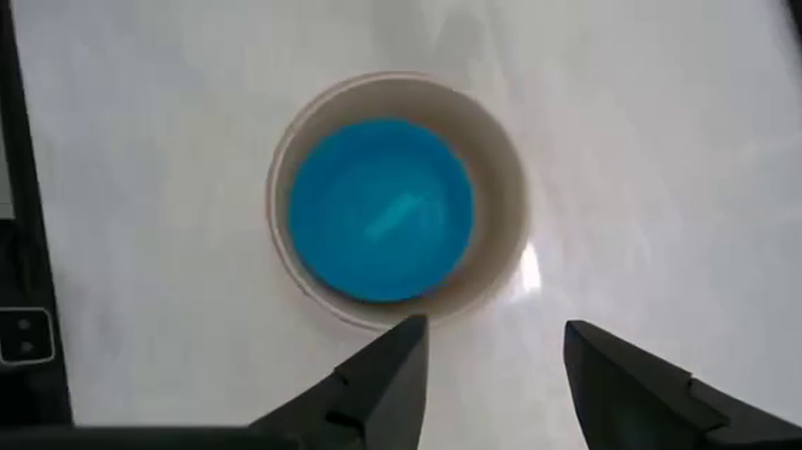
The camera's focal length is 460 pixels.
To line up with the blue bowl near 382,215, the gripper must shift left.
To line up with the beige bowl near 385,94, the gripper must shift left.
Counting only the direction the gripper points, the blue bowl near 382,215 is ahead of the jaw tips by 20.4 cm.
Projected onto the approach axis, the distance from the fingertips to the beige bowl near 385,94 comes to 25.3 cm.
The gripper's vertical error to the beige bowl near 385,94, expressed in its own frame, is 4.9 cm up.
